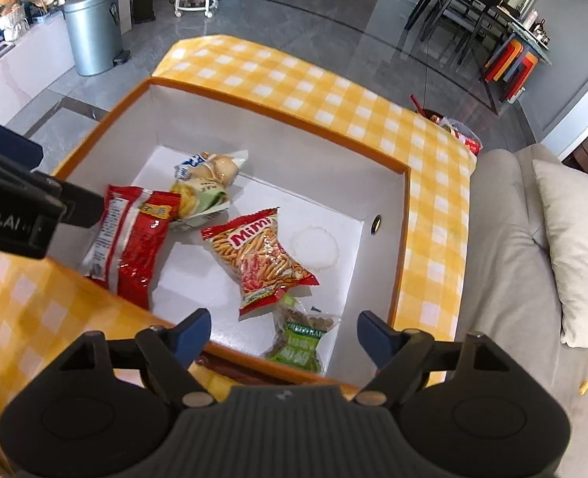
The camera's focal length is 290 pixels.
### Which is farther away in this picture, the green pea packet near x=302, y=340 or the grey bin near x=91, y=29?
the grey bin

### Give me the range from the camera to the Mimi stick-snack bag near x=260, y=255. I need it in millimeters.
272 millimeters

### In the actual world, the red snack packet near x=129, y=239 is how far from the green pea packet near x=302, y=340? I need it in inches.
7.2 inches

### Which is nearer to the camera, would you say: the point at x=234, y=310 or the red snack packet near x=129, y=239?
the red snack packet near x=129, y=239

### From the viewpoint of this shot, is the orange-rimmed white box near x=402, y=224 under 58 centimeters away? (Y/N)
Y

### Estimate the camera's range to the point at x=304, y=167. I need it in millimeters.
312 millimeters

